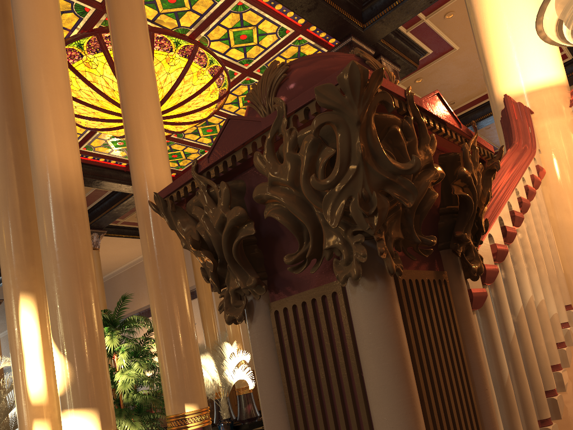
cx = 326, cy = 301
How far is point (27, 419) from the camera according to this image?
12.8 feet

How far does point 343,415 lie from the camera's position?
0.71 metres

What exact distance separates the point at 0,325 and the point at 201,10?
2407 cm

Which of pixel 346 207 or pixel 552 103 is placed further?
pixel 552 103

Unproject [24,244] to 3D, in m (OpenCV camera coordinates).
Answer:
(-2.55, -0.48, 4.11)

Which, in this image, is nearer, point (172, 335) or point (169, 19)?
point (172, 335)

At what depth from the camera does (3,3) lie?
443 cm

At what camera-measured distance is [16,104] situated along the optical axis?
4.32 meters

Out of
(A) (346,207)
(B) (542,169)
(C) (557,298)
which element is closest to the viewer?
(A) (346,207)

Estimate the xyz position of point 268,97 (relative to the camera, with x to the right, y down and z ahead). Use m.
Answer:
(-0.10, -0.33, 0.79)

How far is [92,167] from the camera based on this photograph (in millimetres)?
10333

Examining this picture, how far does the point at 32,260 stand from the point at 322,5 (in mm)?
5131

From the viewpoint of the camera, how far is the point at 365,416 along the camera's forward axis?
690 millimetres

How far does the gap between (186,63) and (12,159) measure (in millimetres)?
3986

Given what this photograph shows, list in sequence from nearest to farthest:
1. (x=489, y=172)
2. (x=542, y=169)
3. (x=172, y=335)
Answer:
(x=489, y=172) < (x=542, y=169) < (x=172, y=335)

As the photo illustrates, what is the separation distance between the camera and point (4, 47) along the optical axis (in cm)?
435

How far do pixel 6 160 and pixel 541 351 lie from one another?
453cm

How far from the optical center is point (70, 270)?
11.6ft

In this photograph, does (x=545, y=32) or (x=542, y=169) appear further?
(x=542, y=169)

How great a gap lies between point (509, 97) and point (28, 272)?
12.7 ft

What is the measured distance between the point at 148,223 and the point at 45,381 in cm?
154

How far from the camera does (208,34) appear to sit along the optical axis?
285 inches

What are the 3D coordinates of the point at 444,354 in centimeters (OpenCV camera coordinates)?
(20, 9, 79)
